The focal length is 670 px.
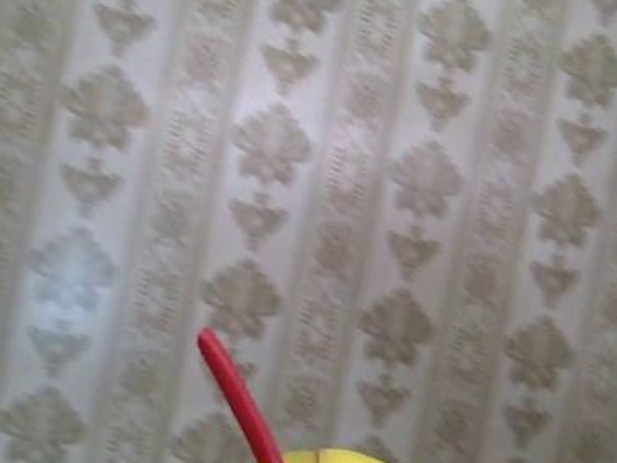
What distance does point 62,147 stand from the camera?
543mm

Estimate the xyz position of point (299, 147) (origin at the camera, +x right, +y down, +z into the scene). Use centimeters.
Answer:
(-0.7, -7.2, 57.8)

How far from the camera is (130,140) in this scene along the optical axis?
0.55m

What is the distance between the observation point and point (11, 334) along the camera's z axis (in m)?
0.54

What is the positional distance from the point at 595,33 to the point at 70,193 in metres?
0.50

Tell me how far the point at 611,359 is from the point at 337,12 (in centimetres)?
41.2

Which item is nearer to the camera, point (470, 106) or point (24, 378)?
point (24, 378)

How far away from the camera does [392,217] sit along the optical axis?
0.59 meters

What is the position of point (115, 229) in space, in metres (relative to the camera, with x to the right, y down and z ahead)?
(-0.160, -0.001, 0.552)

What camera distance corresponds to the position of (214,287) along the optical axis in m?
0.57

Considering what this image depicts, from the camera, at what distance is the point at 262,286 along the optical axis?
1.885 feet

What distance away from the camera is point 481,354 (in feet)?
2.00

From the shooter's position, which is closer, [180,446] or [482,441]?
[180,446]

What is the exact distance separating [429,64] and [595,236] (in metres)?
0.23

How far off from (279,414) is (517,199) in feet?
0.95

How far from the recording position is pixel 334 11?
58.1 centimetres

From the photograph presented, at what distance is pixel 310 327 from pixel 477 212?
18.5 cm

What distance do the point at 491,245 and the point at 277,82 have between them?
0.794 ft

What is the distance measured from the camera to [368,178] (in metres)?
0.59

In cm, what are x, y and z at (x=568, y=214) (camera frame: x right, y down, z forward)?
(24.3, -1.6, 62.3)

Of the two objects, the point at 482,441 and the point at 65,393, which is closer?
the point at 65,393
